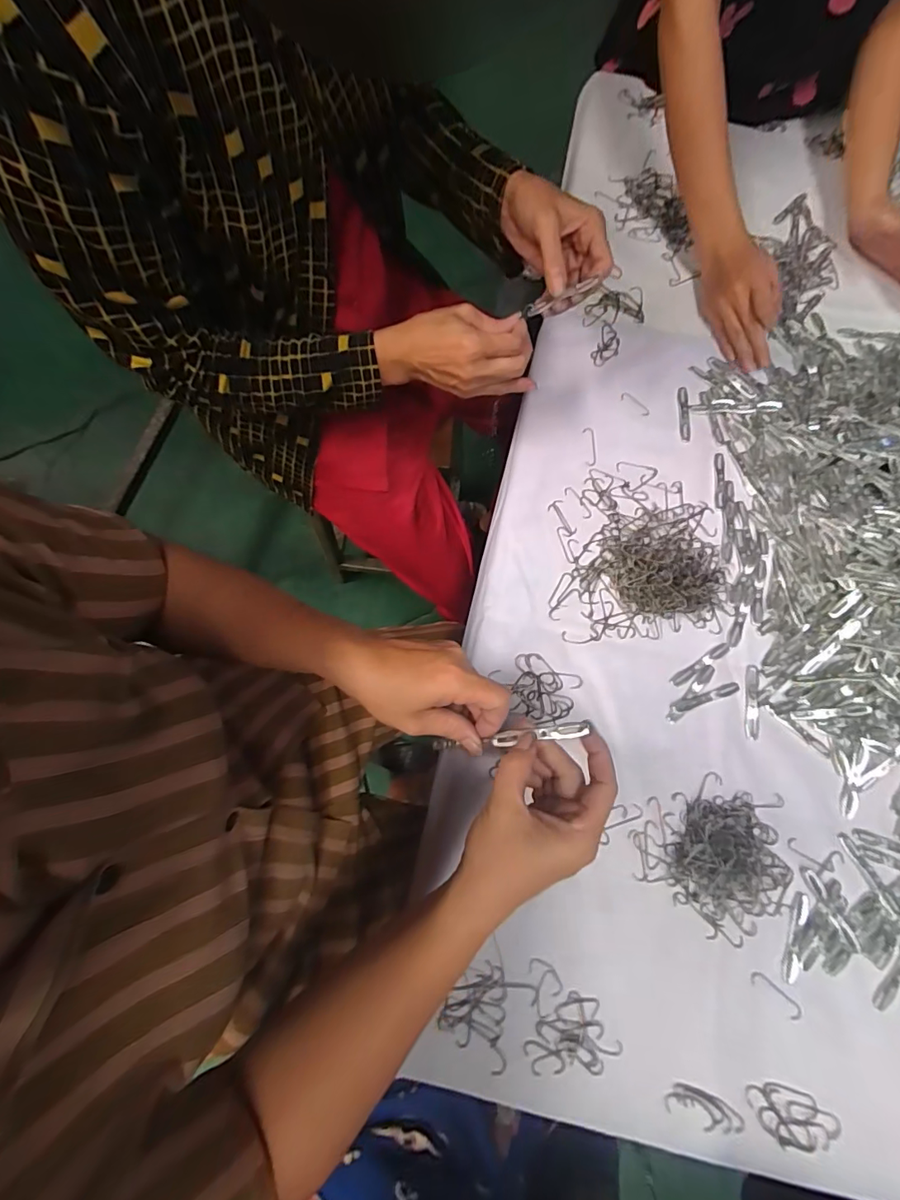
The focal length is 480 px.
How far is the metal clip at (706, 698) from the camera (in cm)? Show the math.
Opposite edges: (668, 714), (737, 684)
Physical size ~ 7.3 cm
Apparent size = sqrt((737 - 668)**2 + (714 - 684)**2) = 75 px
Distance from the camera = focal length * physical size / apparent size = 480 * 7.3 / 75 = 46.7 cm
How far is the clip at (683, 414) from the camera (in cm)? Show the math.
Opposite edges: (682, 387), (686, 442)
Physical size ~ 6.2 cm
Apparent size = sqrt((686 - 682)**2 + (442 - 387)**2) = 55 px
Distance from the camera = focal length * physical size / apparent size = 480 * 6.2 / 55 = 54.1 cm
